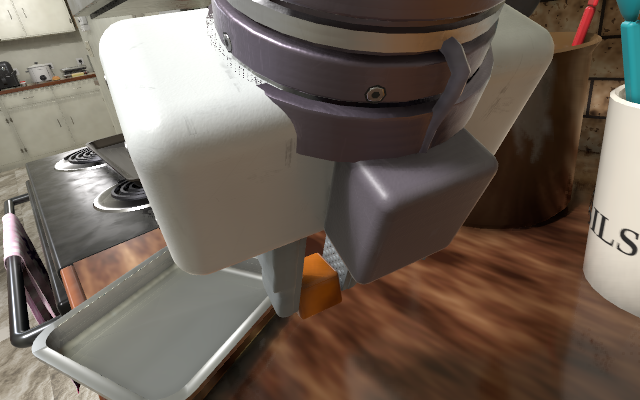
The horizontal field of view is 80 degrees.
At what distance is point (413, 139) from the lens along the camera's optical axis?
0.079 meters

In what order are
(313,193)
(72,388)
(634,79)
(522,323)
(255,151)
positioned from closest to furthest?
(255,151) < (313,193) < (634,79) < (522,323) < (72,388)

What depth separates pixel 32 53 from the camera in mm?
5083

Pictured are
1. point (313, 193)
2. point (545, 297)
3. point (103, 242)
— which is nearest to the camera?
point (313, 193)

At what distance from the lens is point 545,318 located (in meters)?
0.293

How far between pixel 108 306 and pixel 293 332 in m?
0.188

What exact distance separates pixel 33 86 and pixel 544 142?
19.191ft

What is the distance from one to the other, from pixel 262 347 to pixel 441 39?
29.0cm

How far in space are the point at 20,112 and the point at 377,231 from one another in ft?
19.643

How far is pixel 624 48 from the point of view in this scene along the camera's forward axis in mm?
246

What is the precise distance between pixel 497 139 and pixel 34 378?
201.9cm

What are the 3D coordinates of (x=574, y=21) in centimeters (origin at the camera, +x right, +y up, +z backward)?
(34.0, 23.8, -51.4)

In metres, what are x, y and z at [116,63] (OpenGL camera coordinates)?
(-0.041, 0.028, -0.078)

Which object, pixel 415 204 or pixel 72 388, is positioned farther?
pixel 72 388

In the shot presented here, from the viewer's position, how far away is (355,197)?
84mm

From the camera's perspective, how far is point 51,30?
4.898 meters

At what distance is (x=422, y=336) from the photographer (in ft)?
0.968

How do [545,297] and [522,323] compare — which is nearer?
[522,323]

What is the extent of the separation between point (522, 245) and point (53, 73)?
21.157 ft

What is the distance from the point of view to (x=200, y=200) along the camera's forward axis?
3.07 inches

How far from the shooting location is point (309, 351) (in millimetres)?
298

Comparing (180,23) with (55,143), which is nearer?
(180,23)

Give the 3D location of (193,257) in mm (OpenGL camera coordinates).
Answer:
(-30, -14, -92)
